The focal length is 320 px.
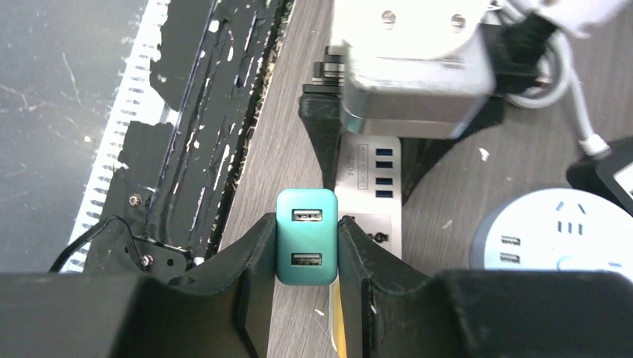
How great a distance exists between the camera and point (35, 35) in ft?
1.035

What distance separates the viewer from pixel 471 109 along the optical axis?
0.094m

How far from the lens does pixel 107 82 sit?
0.301 meters

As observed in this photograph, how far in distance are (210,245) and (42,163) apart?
0.596 feet

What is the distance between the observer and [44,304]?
3.2 cm

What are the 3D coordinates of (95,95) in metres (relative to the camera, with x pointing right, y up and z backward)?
(-0.203, 0.082, -0.300)

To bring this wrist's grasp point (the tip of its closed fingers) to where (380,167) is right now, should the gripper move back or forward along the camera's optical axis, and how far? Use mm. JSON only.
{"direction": "forward", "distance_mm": 87}

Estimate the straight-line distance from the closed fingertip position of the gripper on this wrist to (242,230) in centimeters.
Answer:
13.8

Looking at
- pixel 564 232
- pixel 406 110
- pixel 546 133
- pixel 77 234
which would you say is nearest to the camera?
pixel 406 110

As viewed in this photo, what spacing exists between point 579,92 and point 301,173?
21.7 centimetres

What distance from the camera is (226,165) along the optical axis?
280 millimetres

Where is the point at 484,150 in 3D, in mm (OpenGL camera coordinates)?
(139, 26, -260)

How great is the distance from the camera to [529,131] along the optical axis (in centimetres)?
25.8

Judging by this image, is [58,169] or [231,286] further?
[58,169]

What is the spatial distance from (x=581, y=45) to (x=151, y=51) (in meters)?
0.372

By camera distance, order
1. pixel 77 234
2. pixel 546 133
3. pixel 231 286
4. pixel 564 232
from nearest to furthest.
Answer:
pixel 231 286 → pixel 564 232 → pixel 546 133 → pixel 77 234

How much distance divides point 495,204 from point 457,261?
54 millimetres

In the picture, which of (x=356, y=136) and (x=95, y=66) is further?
(x=95, y=66)

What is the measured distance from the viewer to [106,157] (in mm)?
291

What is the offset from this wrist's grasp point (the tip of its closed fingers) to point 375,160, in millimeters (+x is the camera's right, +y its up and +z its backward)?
(49, 34, -88)

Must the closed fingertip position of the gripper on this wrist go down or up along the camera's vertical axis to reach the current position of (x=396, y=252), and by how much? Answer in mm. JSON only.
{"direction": "down", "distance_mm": 31}

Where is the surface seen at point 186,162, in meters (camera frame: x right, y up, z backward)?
(-0.112, 0.018, -0.287)

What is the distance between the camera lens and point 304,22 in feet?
0.953

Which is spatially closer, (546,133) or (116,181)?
(546,133)

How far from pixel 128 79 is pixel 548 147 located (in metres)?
0.368

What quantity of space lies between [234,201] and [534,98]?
0.243 meters

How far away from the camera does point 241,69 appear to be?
291mm
